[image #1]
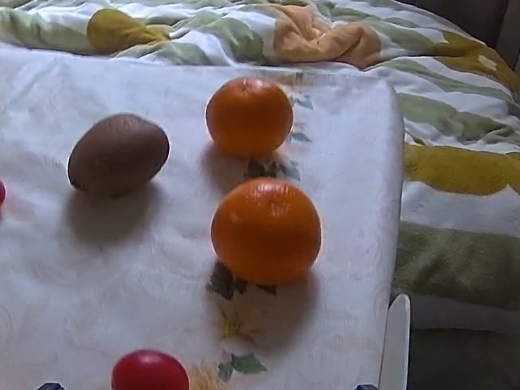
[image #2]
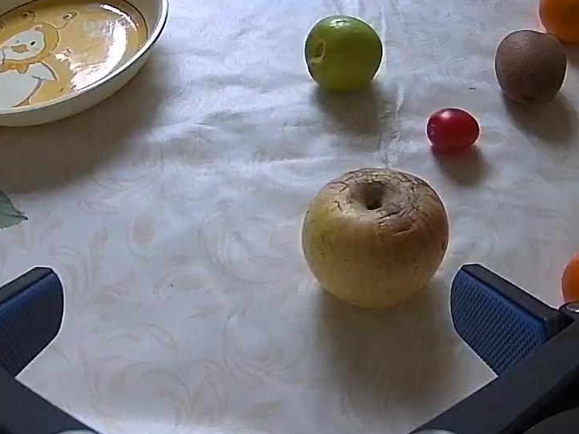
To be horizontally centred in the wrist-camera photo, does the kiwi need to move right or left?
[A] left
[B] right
A
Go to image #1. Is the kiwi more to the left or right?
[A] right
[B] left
B
